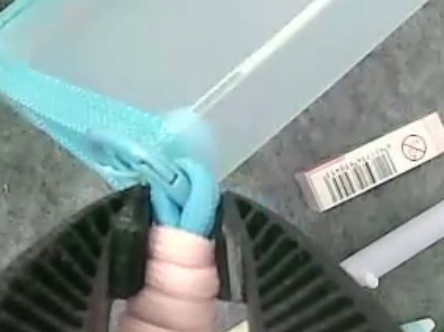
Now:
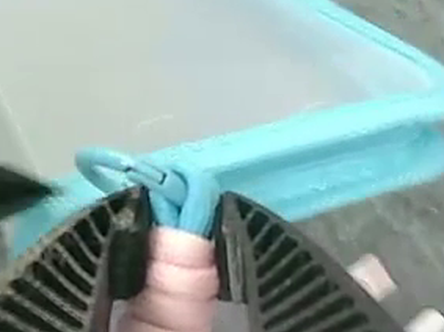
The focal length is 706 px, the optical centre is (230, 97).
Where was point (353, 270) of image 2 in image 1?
[410, 125]
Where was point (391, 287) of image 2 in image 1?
out of view
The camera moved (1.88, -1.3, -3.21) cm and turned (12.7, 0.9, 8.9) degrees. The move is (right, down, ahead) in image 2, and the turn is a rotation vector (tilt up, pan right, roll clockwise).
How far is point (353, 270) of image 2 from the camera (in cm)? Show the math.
Same point in image 1: (410, 125)
Lens distortion: small
With the camera's turn undone = (410, 125) rotated by (-12.7, -0.9, -8.9) degrees = (418, 256)
Parallax in x = 418 − 353 = 65 px
Pixels from centre = 418 − 230 = 188 px
Depth = (focal length × move right − pixels from centre × move ahead) / parallax = (706 × 1.88 − 188 × (-3.21)) / 65 = (1327.28 − (-603.48)) / 65 = 1930.76 / 65 = 29.7 cm
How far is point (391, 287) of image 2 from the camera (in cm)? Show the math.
Same point in image 1: out of view, so can't triangulate
Estimated depth ≈ 29.7 cm
